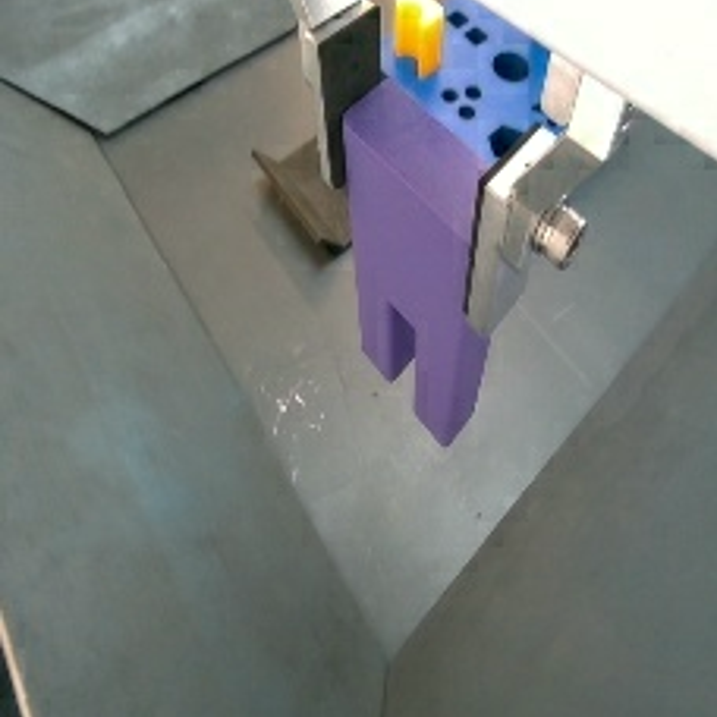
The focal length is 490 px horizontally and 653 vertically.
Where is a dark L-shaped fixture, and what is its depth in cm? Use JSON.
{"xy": [303, 190], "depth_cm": 53.3}
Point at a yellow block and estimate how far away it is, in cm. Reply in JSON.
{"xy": [413, 33], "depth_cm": 54.2}
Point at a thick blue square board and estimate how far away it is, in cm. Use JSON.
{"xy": [495, 67], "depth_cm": 57.7}
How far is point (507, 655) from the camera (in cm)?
29.6
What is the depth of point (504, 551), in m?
0.36
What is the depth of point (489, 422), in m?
0.43
